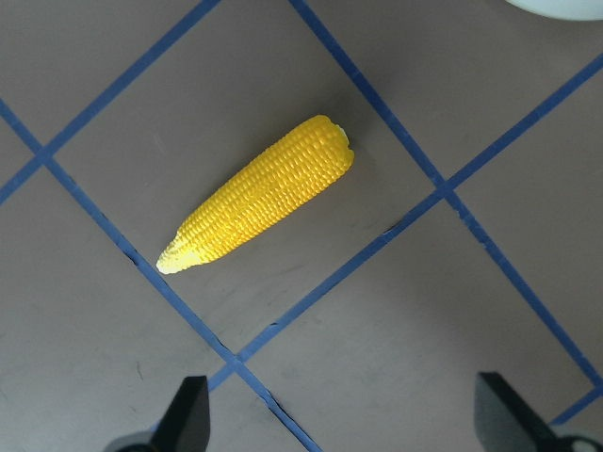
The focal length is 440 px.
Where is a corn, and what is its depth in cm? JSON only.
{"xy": [311, 157], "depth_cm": 32.1}
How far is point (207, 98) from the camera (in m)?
0.36
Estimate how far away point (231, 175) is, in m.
0.37
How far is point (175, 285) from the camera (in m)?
0.38
